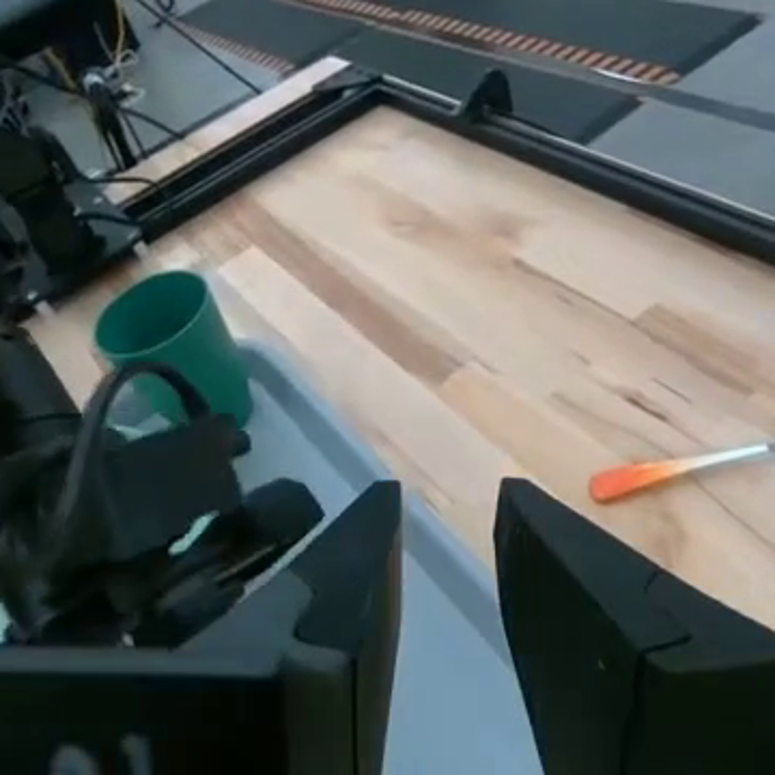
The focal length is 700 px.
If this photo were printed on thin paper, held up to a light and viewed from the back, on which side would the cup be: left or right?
Right

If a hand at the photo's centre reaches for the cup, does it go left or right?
Left

